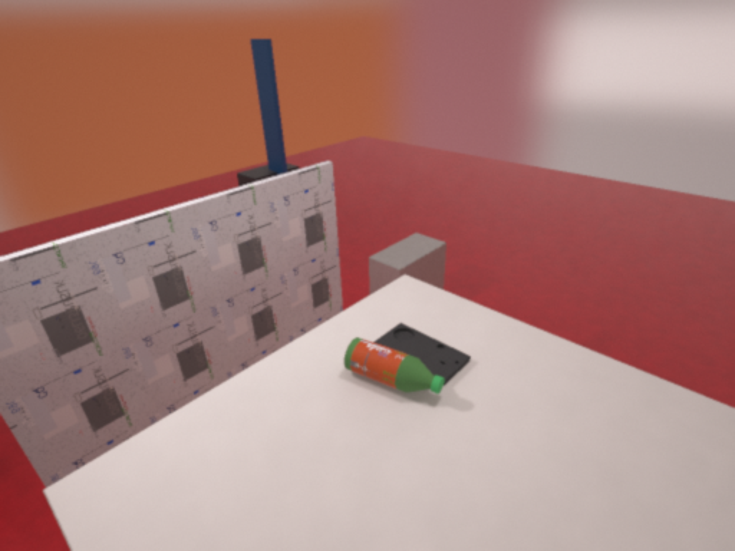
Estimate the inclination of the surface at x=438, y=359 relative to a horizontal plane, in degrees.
0°

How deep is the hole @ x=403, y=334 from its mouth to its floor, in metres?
0.009m

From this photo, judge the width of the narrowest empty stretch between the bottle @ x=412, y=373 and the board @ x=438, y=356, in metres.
0.016m

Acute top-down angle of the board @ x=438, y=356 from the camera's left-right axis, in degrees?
43°

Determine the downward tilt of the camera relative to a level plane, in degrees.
30°

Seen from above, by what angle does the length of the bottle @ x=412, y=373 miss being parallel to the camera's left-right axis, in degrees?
31°

